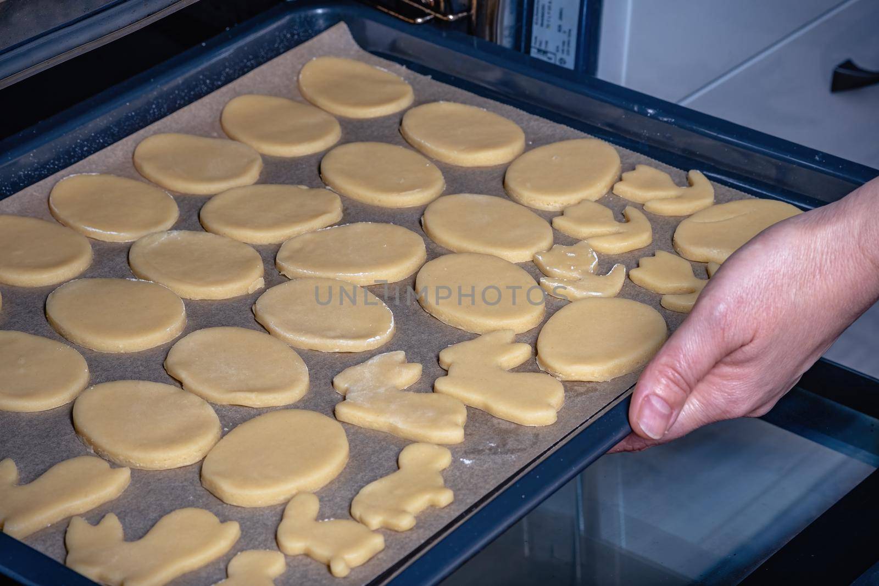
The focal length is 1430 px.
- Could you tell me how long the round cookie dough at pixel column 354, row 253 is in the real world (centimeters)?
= 7.1
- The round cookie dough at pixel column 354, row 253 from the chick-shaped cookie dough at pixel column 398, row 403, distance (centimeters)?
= 10.7
